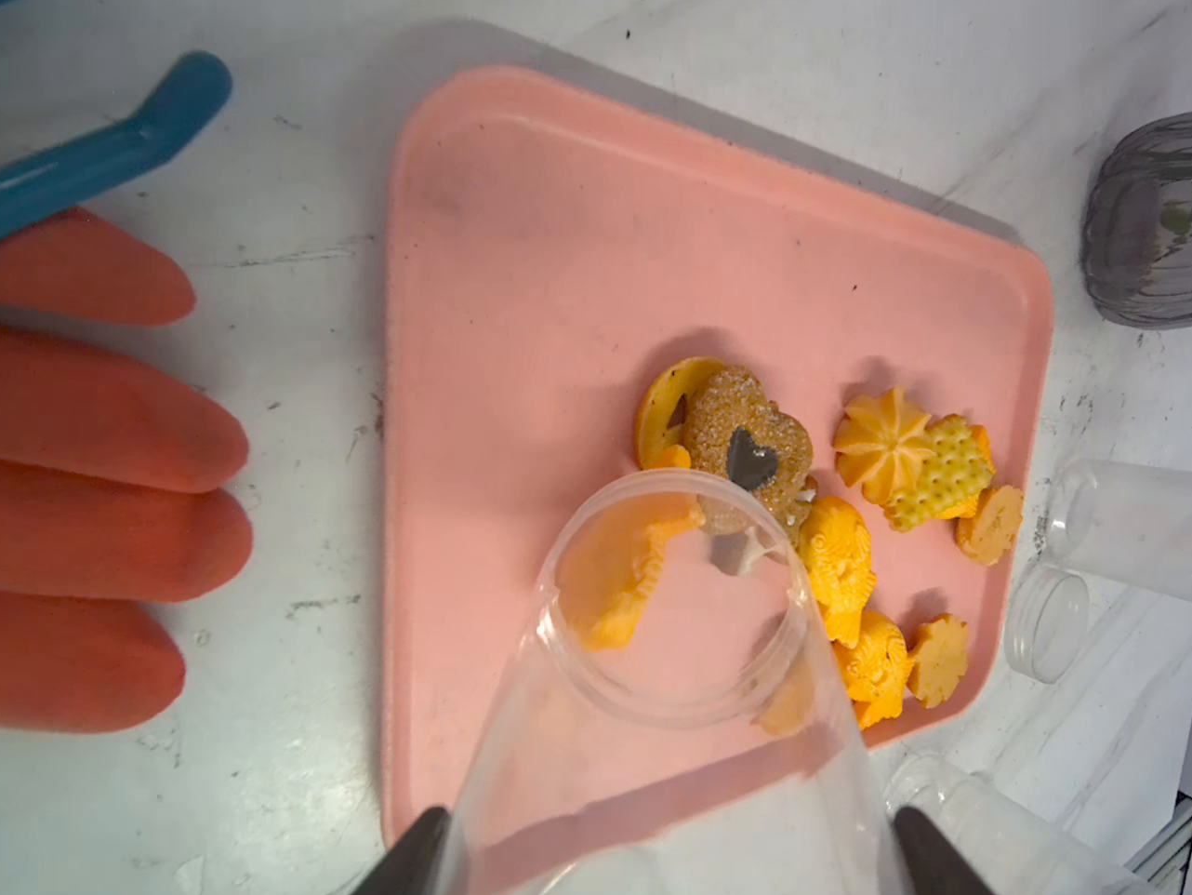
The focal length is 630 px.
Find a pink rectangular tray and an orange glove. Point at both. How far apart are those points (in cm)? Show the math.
Pink rectangular tray: pixel (602, 247), depth ≈ 18.8 cm
Orange glove: pixel (14, 471), depth ≈ 11.9 cm
Difference in the image plane ≈ 12.2 cm
Depth difference = 18.8 − 11.9 = 6.9 cm
Distance = √(difference in the image plane² + depth difference²) = √(12.2² + 6.9²) = 14.0 cm
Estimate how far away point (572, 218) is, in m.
0.18
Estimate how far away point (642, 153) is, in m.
0.19
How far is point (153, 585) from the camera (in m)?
0.13
